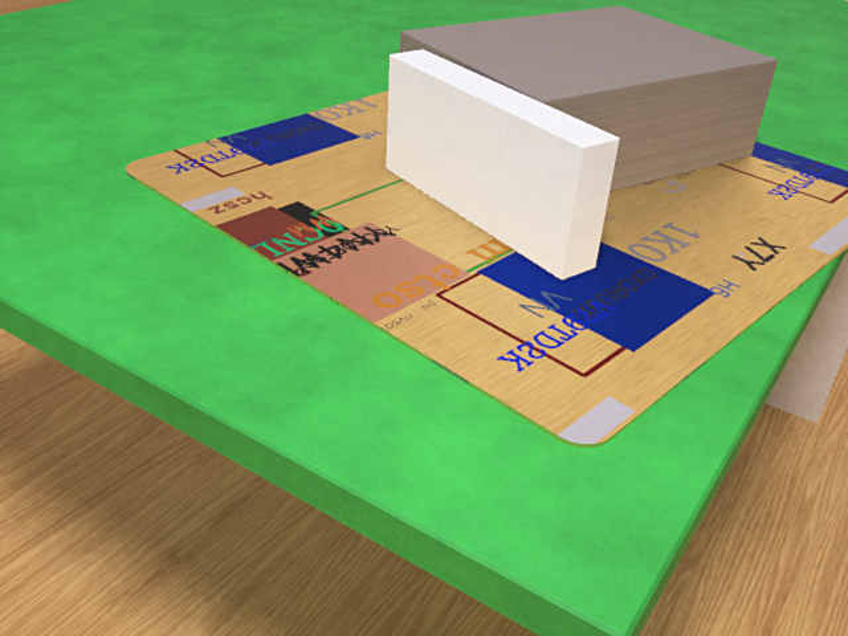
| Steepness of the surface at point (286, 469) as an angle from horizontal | 90 degrees |
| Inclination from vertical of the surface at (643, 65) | 90 degrees |
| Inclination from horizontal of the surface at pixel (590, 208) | 90 degrees |
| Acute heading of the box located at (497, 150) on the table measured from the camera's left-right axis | 54 degrees |
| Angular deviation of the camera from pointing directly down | 57 degrees |
